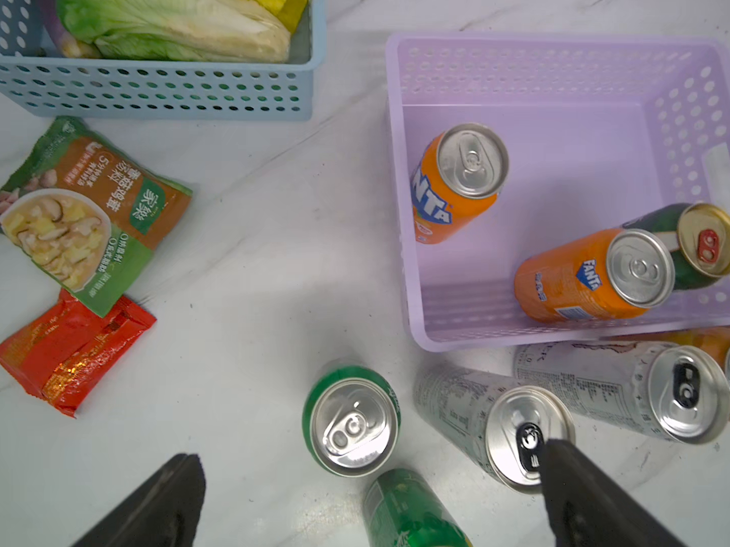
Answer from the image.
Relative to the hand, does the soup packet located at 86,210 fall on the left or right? left
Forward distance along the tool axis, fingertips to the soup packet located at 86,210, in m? 0.226
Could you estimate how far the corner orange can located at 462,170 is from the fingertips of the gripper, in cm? 20.1
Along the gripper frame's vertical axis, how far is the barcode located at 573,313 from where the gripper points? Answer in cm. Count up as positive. -6.4
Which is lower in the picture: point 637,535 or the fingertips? Point 637,535
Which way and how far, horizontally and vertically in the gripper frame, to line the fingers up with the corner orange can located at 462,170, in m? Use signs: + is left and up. (-0.077, 0.040)
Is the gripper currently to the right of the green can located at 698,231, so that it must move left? No
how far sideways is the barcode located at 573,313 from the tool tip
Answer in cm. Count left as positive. -17.8
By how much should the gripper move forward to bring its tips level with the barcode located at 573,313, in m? 0.169
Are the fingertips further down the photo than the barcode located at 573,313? Yes
